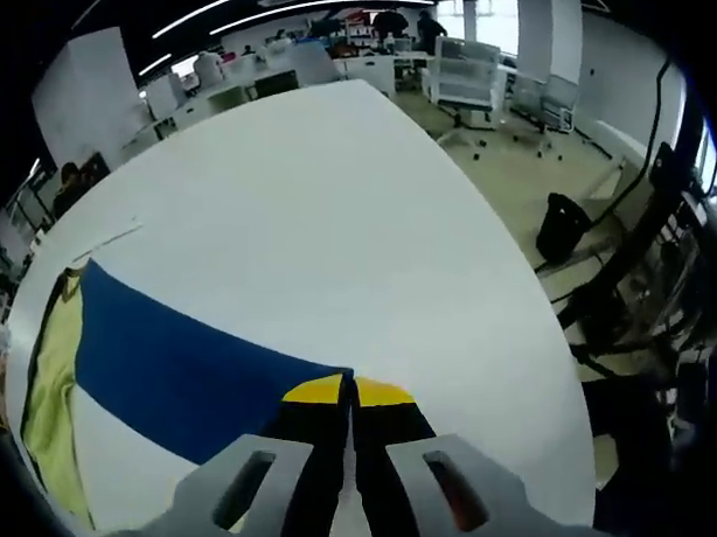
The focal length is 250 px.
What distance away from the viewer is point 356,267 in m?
0.180

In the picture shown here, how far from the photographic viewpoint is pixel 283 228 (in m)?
0.214

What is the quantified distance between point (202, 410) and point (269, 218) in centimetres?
17.8

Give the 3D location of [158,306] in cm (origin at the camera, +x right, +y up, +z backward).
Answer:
(-18.4, -3.5, -17.1)

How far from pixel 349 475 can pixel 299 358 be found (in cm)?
7.6

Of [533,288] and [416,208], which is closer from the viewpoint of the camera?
[533,288]

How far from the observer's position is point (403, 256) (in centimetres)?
18.3

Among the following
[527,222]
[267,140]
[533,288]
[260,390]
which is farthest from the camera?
[527,222]

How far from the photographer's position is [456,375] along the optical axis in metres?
0.126

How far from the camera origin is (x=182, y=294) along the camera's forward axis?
0.179 meters

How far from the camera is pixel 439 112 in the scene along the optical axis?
2.326m

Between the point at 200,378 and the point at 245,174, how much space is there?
26.6 centimetres

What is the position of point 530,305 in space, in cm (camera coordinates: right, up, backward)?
(12.4, -2.6, -14.5)

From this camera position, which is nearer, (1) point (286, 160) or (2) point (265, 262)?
(2) point (265, 262)

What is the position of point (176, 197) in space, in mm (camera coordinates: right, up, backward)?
(-275, 109, -291)

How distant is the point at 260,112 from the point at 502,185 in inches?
62.32

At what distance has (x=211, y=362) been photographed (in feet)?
0.424

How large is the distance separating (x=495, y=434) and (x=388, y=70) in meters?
2.243

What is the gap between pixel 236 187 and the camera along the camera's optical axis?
27.5 cm

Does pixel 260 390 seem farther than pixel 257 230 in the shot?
No

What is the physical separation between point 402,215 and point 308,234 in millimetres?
82

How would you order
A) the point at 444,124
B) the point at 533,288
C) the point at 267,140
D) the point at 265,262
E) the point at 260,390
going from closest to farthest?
the point at 260,390
the point at 533,288
the point at 265,262
the point at 267,140
the point at 444,124

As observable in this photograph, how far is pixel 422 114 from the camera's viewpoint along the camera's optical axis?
226.5cm
